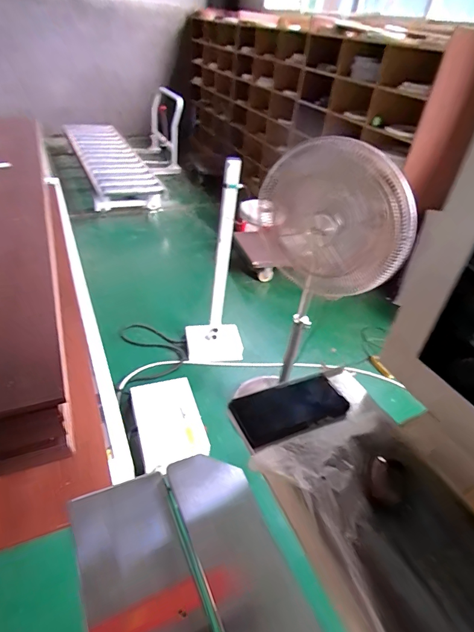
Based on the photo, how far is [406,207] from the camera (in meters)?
1.067

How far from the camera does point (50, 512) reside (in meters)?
0.964

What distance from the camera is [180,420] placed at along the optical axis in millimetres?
1712

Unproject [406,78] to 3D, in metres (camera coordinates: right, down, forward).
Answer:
(1.025, -1.436, 2.339)

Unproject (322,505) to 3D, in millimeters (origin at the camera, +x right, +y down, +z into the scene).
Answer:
(87, 192, 393)

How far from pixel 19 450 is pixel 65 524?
0.298m

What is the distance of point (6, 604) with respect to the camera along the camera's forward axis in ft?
4.090

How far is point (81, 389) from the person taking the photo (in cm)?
124.6

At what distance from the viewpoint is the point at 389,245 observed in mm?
1177

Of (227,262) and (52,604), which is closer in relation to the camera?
(52,604)

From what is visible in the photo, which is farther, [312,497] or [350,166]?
[350,166]

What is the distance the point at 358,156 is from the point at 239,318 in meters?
1.512

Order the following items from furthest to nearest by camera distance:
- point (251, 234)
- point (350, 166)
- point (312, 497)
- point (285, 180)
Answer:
point (251, 234) > point (285, 180) > point (350, 166) > point (312, 497)

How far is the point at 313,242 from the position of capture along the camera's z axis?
3.941ft

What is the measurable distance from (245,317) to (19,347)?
1.332 meters

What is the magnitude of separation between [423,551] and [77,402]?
1.089m

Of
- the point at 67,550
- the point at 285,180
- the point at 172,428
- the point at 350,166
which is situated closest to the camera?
the point at 350,166

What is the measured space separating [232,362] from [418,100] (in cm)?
187.7

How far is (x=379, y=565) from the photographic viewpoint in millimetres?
375

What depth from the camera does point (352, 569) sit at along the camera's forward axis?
36.6cm

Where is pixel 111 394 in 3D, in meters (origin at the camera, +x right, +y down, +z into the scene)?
(-0.572, 0.360, 1.770)

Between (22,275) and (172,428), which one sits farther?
(172,428)

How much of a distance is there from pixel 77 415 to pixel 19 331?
49.1cm
